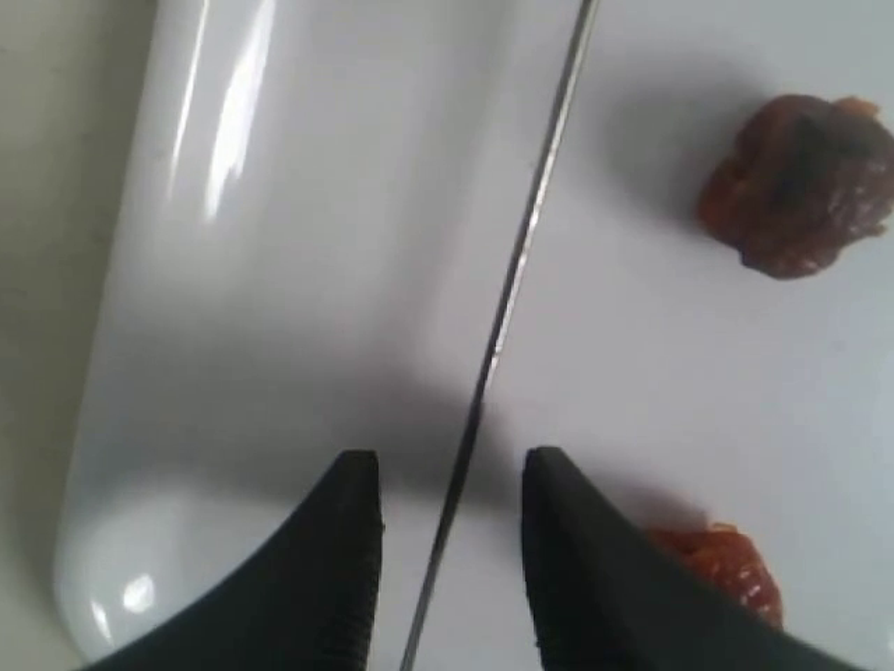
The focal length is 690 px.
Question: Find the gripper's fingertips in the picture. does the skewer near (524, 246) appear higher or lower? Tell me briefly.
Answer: The skewer near (524, 246) is higher in the picture.

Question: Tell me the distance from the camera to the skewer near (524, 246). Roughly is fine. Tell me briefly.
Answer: Maybe 120 mm.

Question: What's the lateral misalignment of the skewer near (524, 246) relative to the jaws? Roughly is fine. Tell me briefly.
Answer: 12 mm to the right, roughly.

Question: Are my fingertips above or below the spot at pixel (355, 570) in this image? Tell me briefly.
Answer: In the image, the fingertips are above the spot at pixel (355, 570).

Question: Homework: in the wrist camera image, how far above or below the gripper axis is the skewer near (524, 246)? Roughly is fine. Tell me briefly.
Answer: About 42 mm up.

